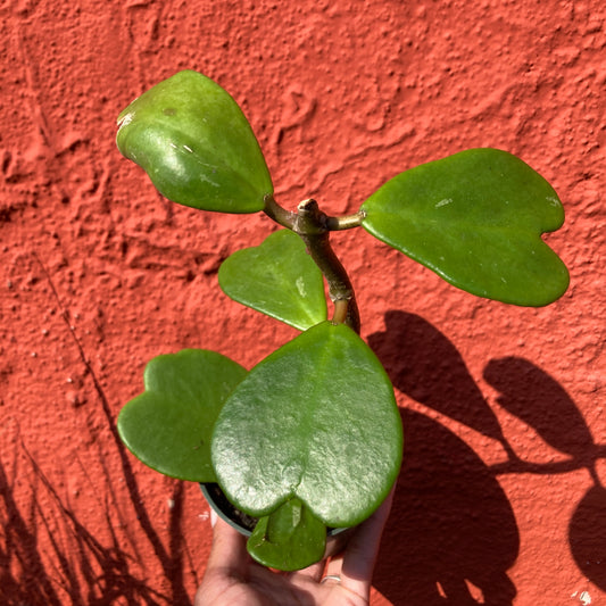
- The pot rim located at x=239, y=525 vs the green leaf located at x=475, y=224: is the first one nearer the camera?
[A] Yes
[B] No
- B
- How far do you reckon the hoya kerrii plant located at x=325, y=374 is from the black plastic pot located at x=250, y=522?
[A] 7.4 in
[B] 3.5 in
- A
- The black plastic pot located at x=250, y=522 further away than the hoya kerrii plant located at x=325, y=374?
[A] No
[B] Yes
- B
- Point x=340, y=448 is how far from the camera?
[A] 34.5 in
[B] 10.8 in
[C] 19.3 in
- C
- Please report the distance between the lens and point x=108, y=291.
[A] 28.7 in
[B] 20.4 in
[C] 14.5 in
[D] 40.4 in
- A
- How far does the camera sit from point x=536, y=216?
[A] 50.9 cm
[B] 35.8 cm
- A
